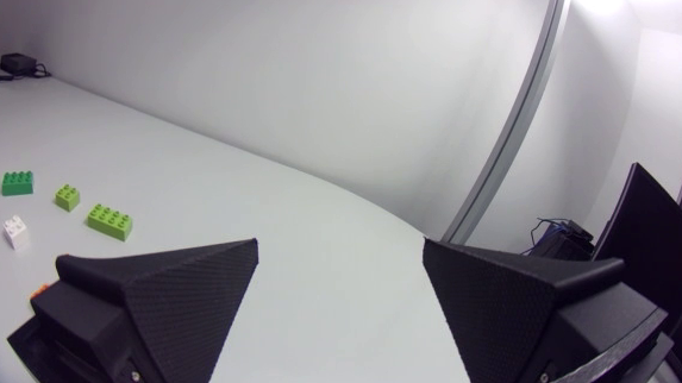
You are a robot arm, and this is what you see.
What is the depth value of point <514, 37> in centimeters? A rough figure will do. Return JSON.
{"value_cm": 70}

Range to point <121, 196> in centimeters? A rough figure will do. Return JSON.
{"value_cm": 32}

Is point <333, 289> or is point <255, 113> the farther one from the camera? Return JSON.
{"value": "point <255, 113>"}

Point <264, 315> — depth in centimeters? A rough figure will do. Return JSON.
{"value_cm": 29}

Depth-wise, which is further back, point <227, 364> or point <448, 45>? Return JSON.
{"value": "point <448, 45>"}

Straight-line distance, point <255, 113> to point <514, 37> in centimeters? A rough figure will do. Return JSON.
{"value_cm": 93}

